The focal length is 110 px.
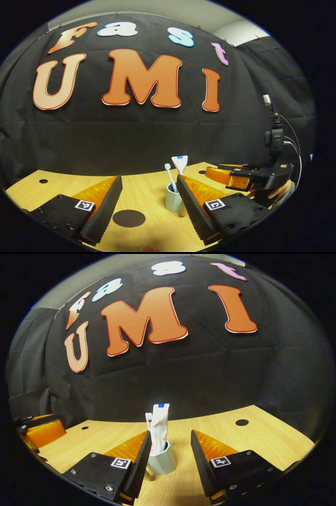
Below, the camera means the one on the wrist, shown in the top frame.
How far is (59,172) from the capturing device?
0.32 metres

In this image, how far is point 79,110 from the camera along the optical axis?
347mm

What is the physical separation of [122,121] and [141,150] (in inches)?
6.87

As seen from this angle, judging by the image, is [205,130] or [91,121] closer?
[91,121]

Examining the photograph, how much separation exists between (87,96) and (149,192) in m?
0.51

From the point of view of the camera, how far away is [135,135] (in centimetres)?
47.9

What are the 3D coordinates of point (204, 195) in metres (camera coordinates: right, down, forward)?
(0.039, 0.074, 0.084)

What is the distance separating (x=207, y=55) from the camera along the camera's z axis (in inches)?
24.27

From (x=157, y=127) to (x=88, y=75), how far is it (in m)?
0.42

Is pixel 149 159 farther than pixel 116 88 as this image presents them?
Yes

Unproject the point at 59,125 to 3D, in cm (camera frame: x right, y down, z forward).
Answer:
(-45.7, -0.4, 30.9)

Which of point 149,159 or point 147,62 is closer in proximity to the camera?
point 147,62

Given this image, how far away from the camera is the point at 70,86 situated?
0.30 metres

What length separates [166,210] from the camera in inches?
10.62

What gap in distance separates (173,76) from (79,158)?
639 millimetres

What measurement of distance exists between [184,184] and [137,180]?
1.479 feet

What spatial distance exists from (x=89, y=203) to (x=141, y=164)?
496 millimetres

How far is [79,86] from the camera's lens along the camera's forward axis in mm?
327

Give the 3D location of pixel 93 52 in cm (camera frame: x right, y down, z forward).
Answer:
(-31.6, -39.9, 31.7)

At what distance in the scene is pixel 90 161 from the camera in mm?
399

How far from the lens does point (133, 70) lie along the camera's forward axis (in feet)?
1.37
